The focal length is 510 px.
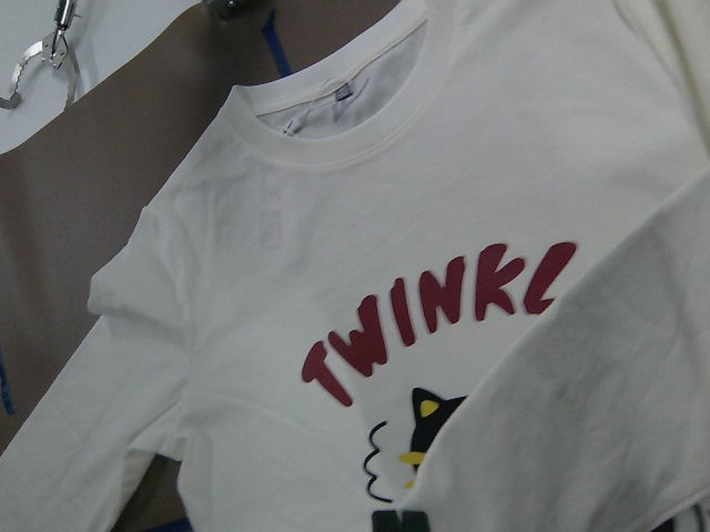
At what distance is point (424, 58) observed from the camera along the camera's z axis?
35.6cm

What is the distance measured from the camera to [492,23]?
13.37 inches

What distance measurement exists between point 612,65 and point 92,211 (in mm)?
436

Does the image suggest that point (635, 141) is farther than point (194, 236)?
No

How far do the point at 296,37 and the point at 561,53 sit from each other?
19.7 cm

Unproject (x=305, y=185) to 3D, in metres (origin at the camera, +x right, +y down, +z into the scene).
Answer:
(-0.038, -0.059, 0.385)

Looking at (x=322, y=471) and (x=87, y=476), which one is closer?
(x=322, y=471)

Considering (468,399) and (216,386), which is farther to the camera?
(216,386)

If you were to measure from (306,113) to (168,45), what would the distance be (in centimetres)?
16.3

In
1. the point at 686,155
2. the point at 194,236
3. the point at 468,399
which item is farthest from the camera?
the point at 194,236

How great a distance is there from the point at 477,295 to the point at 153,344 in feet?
0.89

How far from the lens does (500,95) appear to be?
13.10 inches

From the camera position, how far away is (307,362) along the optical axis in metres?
0.37

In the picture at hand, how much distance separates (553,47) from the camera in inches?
12.70

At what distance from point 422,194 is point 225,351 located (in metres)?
0.19

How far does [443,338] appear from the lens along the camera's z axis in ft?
1.09

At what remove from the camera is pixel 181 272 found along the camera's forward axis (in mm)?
425

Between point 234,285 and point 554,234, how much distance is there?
23.6 centimetres

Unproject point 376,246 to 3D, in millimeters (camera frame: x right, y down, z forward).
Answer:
(14, -12, 358)

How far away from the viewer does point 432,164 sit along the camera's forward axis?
1.139 ft

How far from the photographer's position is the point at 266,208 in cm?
39.7

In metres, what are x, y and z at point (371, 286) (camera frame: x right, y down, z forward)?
(0.010, 0.015, 0.357)

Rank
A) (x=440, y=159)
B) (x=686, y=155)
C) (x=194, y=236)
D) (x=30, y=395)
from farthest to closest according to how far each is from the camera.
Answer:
1. (x=30, y=395)
2. (x=194, y=236)
3. (x=440, y=159)
4. (x=686, y=155)
